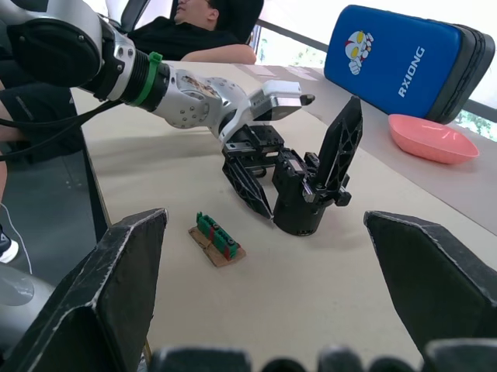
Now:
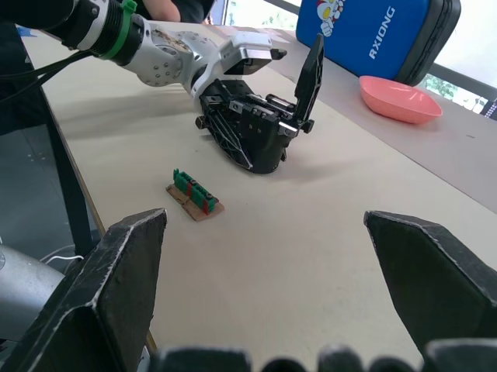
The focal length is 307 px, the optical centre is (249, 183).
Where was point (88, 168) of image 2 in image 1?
[115, 208]
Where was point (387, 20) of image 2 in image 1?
[417, 59]
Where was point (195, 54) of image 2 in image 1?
[223, 100]
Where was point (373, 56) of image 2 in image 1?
[403, 94]
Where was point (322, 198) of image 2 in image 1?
[348, 245]
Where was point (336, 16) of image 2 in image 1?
[364, 55]
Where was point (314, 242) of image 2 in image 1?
[338, 295]
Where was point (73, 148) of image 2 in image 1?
[102, 184]
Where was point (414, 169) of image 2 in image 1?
[448, 214]
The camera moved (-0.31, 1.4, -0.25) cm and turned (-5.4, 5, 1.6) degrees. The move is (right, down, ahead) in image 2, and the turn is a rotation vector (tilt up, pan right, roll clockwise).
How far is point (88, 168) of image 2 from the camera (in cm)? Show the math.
Match in image 1: (115, 208)
Lens distortion: small
Corrected for the turn = (115, 208) rotated by (5.4, -5, -1.6) degrees = (83, 184)
Shift in y = 184 - 168 = 16 px
Pixels from centre = 184 - 183 = 1 px
Depth = (focal length · move down - pixels from centre · move ahead) / shift = (307 · 1.4 - 1 · (-0.25)) / 16 = (429.8 - (-0.25)) / 16 = 430.05 / 16 = 26.9 cm
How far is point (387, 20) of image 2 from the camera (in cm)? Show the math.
Match in image 1: (417, 59)
Lens distortion: small
Corrected for the turn = (417, 59) rotated by (5.4, -5, -1.6) degrees = (386, 26)
Shift in y = 26 - 20 = 6 px, too small to triangulate
Depth ≈ 61.3 cm
